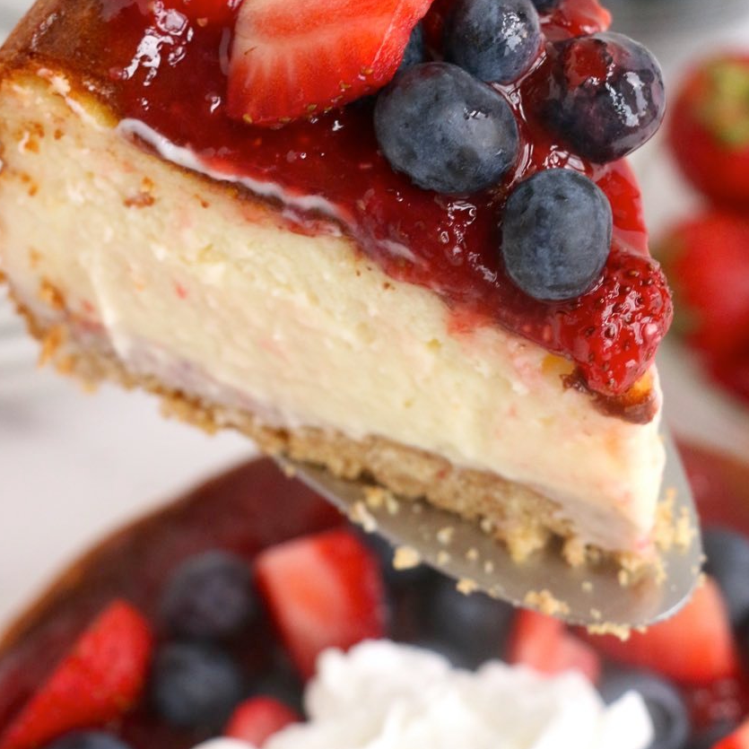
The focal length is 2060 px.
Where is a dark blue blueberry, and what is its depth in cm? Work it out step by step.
Pixel: (446, 129)
Edges: (379, 93), (511, 164)
Size in pixels = √((511 - 379)² + (164 - 93)²) = 150 px
True size ≈ 1.6 cm
Depth = focal length · true size / size in pixels = 2060 · 1.6 / 150 = 22.0 cm
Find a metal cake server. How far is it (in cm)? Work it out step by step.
Pixel: (544, 565)
Edges: (282, 465), (693, 586)
Size in pixels = √((693 - 282)² + (586 - 465)²) = 428 px
True size ≈ 5.4 cm
Depth = focal length · true size / size in pixels = 2060 · 5.4 / 428 = 26.0 cm
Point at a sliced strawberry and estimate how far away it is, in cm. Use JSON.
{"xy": [325, 8], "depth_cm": 22.3}
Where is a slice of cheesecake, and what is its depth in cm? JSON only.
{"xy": [359, 167], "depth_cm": 22.9}
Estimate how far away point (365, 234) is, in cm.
23.1
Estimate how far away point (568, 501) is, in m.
0.255
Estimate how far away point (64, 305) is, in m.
0.269
